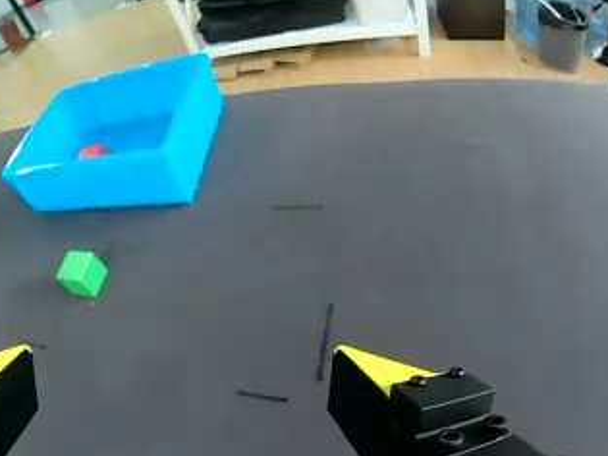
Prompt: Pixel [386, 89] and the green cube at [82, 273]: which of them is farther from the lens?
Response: pixel [386, 89]

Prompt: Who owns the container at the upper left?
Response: Can't tell from the photo.

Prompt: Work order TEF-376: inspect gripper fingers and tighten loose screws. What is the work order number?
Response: TEF-376

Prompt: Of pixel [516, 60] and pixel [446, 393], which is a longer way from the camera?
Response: pixel [516, 60]

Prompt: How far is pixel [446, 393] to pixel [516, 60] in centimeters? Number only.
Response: 193.4

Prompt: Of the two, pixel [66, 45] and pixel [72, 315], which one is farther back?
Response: pixel [66, 45]

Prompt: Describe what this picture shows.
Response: A gripper with black and yellow fingers is over a dark grey surface with a small green cube, some short black marks and a blue bin holding something red, with a white piece of furniture in the background.

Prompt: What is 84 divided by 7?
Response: 84 divided by 7 is 12.

